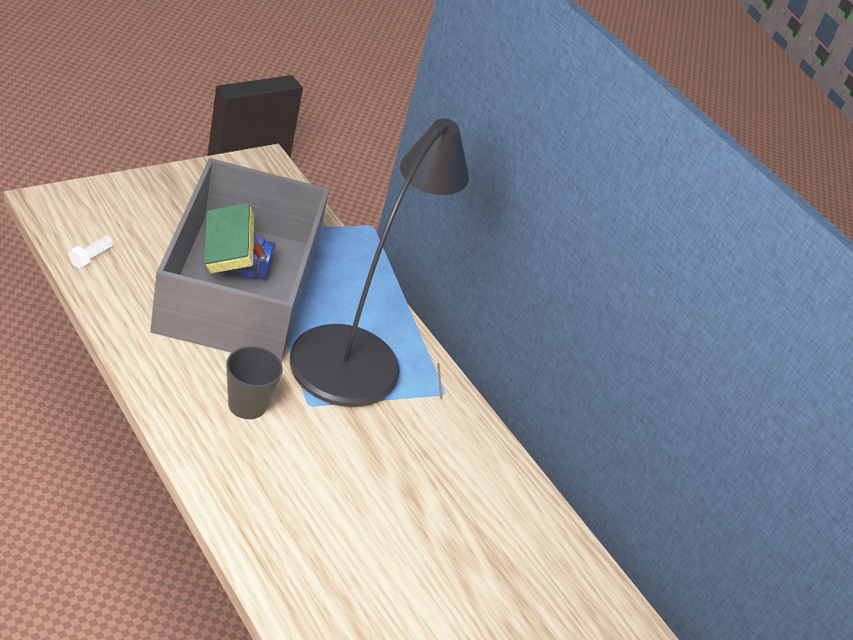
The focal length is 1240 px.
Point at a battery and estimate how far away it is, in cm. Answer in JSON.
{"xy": [259, 250], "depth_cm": 191.3}
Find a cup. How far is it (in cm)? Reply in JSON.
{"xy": [254, 373], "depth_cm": 178.8}
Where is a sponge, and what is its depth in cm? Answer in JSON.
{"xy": [229, 238], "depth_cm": 189.0}
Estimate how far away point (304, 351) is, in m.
1.869
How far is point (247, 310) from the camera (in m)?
1.799
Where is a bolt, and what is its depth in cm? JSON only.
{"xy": [88, 252], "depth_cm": 191.9}
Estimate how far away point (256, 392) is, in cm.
172.0
